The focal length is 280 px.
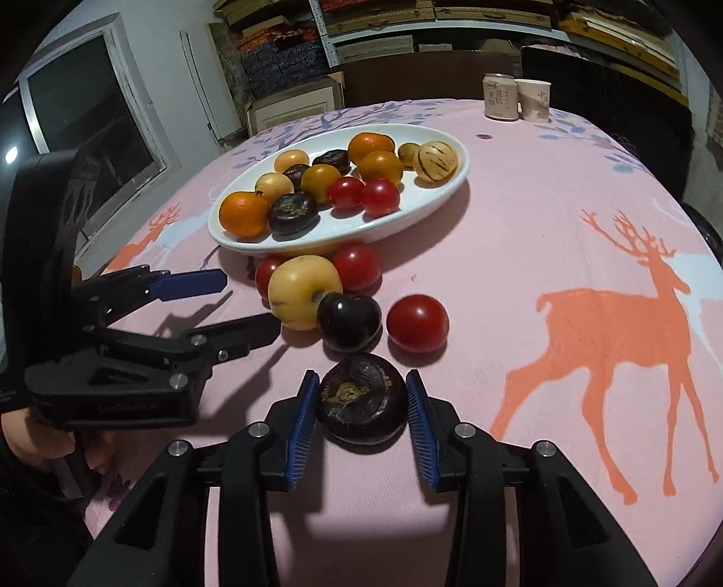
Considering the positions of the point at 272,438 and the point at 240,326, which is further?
the point at 240,326

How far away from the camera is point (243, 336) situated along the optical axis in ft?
0.401

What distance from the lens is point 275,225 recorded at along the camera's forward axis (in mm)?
210

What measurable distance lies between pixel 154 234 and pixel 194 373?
386 millimetres

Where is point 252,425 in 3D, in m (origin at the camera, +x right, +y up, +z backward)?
(-0.035, -0.037, -0.077)

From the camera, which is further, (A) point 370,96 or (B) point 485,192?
(A) point 370,96

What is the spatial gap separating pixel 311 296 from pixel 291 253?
1.63 inches

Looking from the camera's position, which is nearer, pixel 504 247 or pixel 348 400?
pixel 348 400

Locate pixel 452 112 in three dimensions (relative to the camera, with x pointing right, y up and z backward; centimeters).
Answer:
(17.2, 37.9, -42.1)

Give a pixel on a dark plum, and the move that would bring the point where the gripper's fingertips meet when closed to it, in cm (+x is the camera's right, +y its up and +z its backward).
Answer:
(348, 320), offset (-0.8, 3.0, -0.3)

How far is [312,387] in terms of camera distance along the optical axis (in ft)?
0.352

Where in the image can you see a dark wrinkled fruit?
(361,406)

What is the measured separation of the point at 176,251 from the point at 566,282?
1.263 feet

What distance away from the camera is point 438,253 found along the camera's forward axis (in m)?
0.181

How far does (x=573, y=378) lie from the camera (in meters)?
0.106

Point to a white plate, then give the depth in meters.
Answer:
[406, 225], 0.173 meters

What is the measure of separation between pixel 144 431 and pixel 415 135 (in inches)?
15.04

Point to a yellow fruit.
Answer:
[302, 291]

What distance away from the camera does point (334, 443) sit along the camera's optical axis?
0.385 ft

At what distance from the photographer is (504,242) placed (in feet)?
0.572

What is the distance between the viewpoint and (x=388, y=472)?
0.340ft
